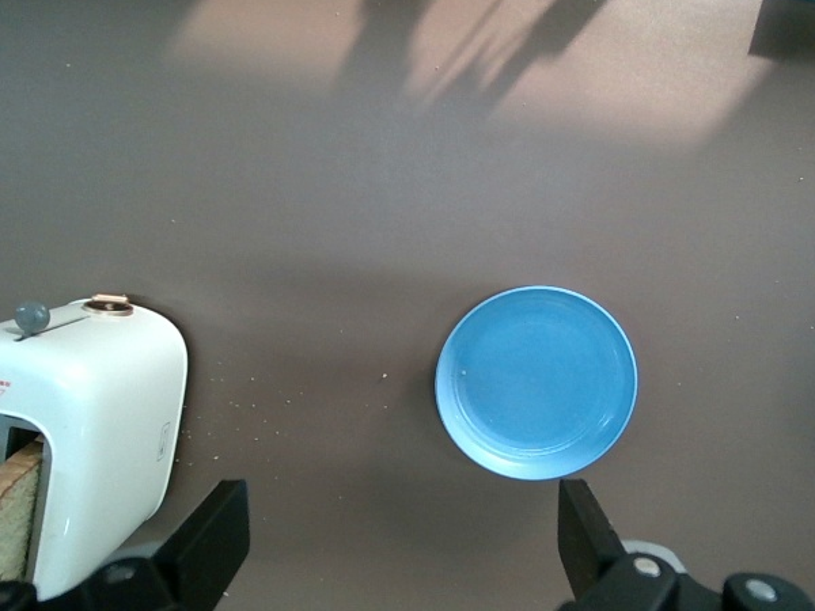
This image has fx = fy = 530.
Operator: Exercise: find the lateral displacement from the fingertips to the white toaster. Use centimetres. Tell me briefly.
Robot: About 24.6 cm left, I think.
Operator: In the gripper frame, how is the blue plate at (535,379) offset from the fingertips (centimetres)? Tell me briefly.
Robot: Shift 10.8 cm right, 6.0 cm down and 36.7 cm forward.
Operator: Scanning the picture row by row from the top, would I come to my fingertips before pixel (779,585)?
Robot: Yes.
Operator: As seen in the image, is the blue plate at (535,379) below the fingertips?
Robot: No.
